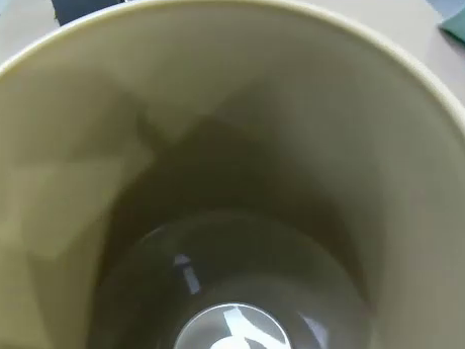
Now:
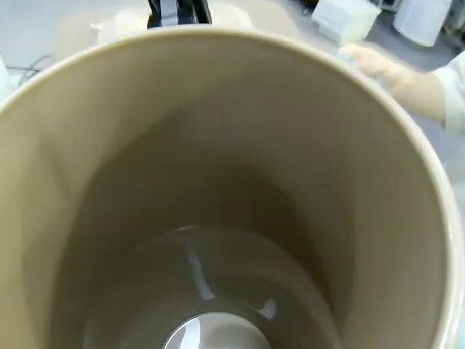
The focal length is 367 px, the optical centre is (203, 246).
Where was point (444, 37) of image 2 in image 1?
out of view
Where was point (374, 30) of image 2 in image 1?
out of view
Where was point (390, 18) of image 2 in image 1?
out of view
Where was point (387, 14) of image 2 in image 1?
out of view
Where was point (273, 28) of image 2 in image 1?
out of view
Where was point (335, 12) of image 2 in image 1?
out of view
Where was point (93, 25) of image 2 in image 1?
out of view
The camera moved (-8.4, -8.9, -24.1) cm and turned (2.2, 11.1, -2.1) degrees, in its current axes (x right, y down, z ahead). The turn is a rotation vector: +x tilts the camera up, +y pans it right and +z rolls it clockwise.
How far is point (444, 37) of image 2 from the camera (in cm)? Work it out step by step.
Same point in image 1: out of view, so can't triangulate
Depth by eye ≈ 253.7 cm
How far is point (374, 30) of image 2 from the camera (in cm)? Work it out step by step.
Same point in image 1: out of view, so can't triangulate
Depth by eye ≈ 240.2 cm
